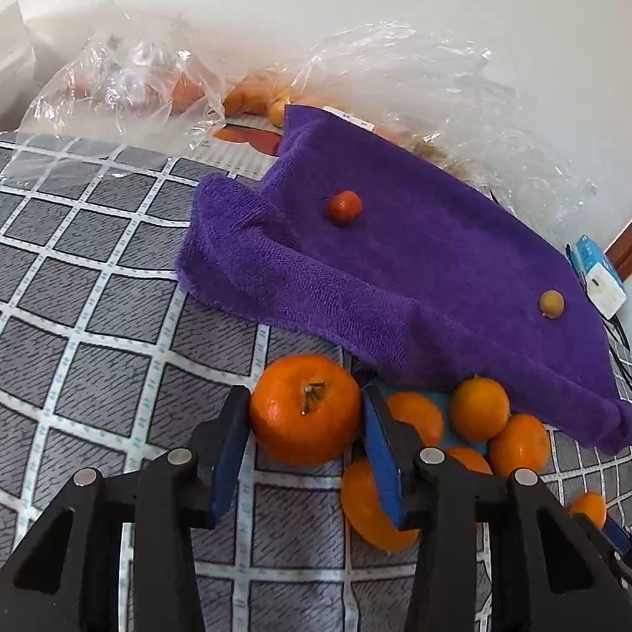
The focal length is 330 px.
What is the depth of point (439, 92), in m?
0.299
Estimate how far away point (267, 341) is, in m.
0.147
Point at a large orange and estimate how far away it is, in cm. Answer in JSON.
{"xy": [305, 415], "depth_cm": 10.1}
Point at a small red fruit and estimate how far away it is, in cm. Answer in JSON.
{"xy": [346, 205], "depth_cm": 19.9}
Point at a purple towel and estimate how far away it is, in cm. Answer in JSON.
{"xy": [431, 286], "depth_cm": 20.8}
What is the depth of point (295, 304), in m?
0.139
